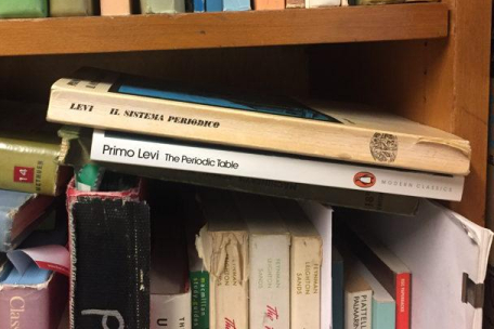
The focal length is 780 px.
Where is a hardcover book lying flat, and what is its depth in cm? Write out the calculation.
Pixel: (252, 121)
Edge pixels: (51, 92), (470, 154)
Size in pixels = √((470 - 51)² + (154 - 92)²) = 424 px
True size ≈ 22.0 cm
Depth = focal length · true size / size in pixels = 780 · 22.0 / 424 = 40.5 cm
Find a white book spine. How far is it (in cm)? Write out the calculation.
Pixel: (273, 166)
Edge pixels: (94, 146), (462, 188)
Size in pixels = √((462 - 94)² + (188 - 146)²) = 370 px
True size ≈ 19.3 cm
Depth = focal length · true size / size in pixels = 780 · 19.3 / 370 = 40.7 cm
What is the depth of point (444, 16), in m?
0.42
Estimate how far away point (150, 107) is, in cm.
40.4
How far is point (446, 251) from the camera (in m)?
0.42
